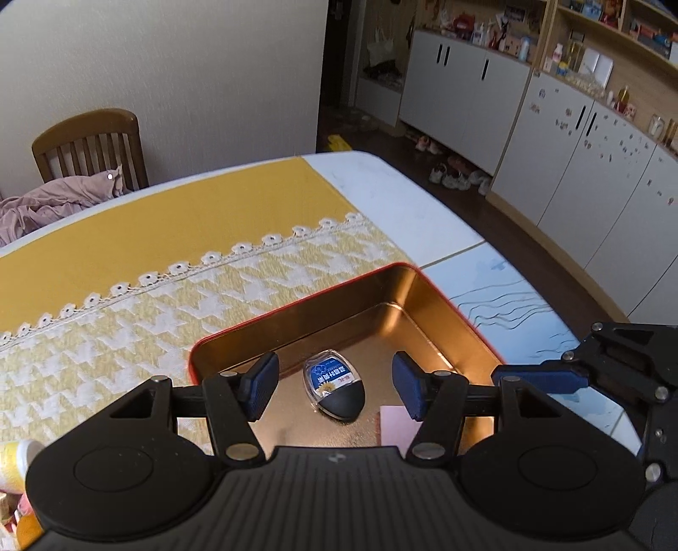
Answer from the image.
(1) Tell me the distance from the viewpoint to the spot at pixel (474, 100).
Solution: 1.7 m or so.
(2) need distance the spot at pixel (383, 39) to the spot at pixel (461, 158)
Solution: About 1.4 m, straight-line.
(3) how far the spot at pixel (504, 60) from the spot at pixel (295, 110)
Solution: Roughly 1.4 m.
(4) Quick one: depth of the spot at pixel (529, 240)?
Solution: Depth: 1.7 m.
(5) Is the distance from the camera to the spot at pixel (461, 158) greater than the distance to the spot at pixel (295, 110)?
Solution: yep
